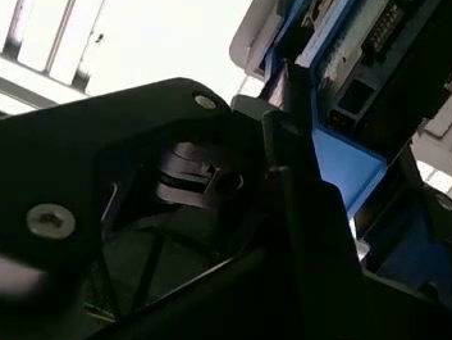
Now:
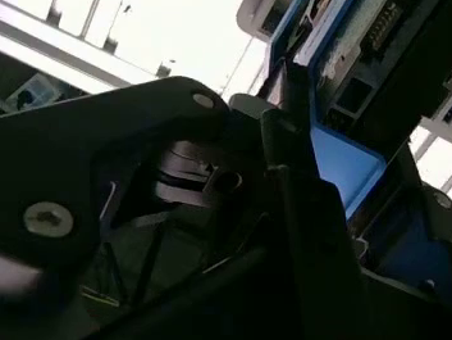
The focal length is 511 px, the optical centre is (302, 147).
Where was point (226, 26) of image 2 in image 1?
[220, 58]
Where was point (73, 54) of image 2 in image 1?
[36, 92]
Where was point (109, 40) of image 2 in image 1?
[80, 74]
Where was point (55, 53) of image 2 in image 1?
[15, 90]
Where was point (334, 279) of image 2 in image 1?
on the gripper
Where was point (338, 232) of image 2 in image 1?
on the gripper
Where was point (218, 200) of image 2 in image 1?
on the gripper
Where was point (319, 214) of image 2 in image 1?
on the gripper
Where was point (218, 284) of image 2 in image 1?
on the gripper
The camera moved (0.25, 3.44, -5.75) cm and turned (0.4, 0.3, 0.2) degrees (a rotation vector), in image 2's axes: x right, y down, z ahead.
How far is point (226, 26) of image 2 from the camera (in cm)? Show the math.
Match in image 1: (220, 58)
Lens distortion: small
Without the rotation = (220, 58) rotated by (-0.4, -0.3, -0.2) degrees = (217, 62)
Disparity in y = 62 - 26 = 36 px
Pixels from centre = 62 - 147 = -85 px
Depth = (focal length · move down - pixels from centre · move ahead) / disparity = (511 · 3.44 - (-85) · (-5.75)) / 36 = (1757.84 - 488.75) / 36 = 1269.09 / 36 = 35.3 cm
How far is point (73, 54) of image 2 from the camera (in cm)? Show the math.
Match in image 1: (36, 92)
Lens distortion: small
Without the rotation = (36, 92) rotated by (-0.4, -0.3, -0.2) degrees = (33, 96)
Disparity in y = 96 - 54 = 42 px
Pixels from centre = 96 - 147 = -51 px
Depth = (focal length · move down - pixels from centre · move ahead) / disparity = (511 · 3.44 - (-51) · (-5.75)) / 42 = (1757.84 - 293.25) / 42 = 1464.59 / 42 = 34.9 cm
